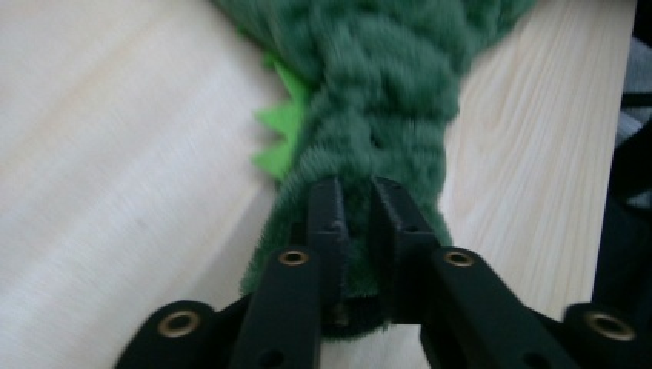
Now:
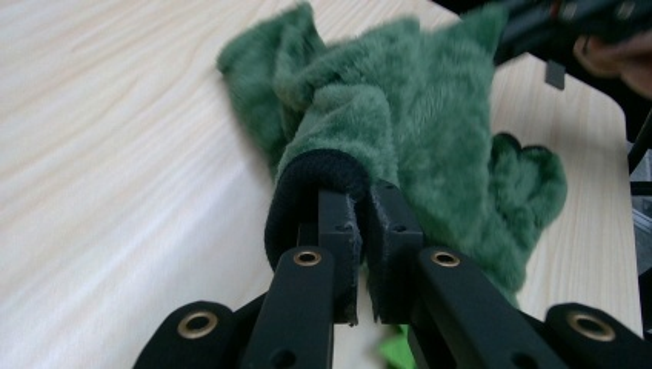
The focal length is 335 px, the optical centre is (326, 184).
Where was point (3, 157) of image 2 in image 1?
out of view
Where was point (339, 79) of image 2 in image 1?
moved
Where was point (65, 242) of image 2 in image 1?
out of view
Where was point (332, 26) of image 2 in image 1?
out of view
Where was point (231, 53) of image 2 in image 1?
out of view
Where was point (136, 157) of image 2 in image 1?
out of view
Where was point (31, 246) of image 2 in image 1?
out of view
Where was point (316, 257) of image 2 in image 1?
on the gripper
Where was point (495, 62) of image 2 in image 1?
moved
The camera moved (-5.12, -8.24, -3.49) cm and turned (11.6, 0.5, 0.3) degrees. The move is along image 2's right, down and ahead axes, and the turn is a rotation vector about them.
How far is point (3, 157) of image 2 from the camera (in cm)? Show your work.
Same point in image 1: out of view, so can't triangulate
Depth ≈ 17.8 cm
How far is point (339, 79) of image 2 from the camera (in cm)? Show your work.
Same point in image 1: it moved, so can't triangulate
Depth ≈ 14.1 cm
